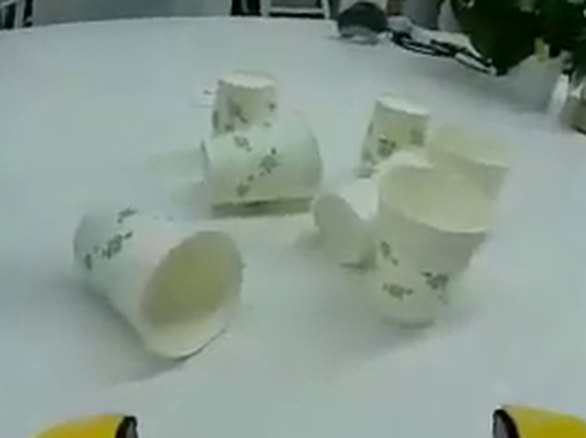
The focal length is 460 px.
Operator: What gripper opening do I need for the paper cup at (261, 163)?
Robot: It measures about 5.7 centimeters.
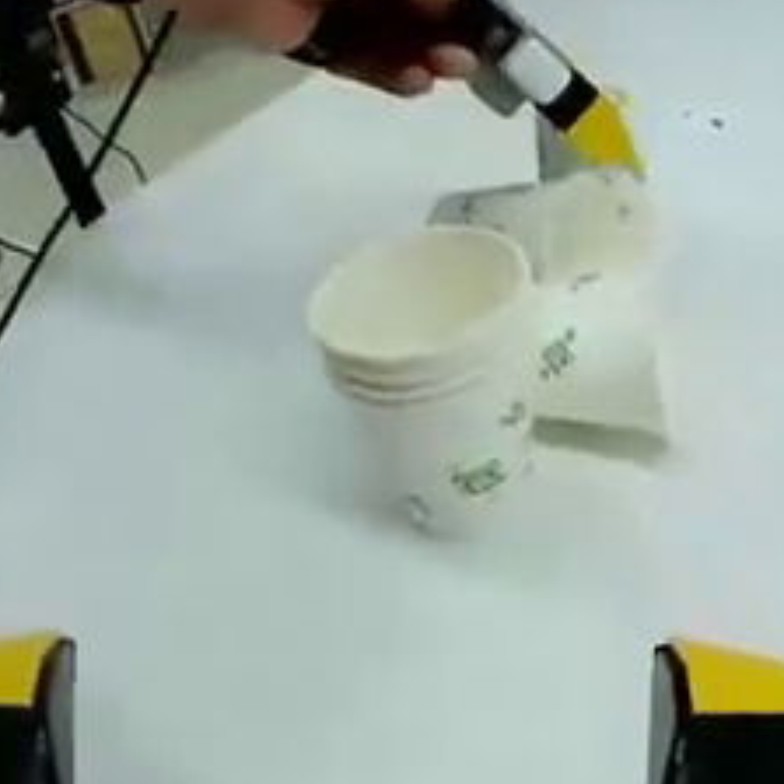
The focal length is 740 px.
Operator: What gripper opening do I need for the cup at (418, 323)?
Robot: It measures about 6.3 centimeters.
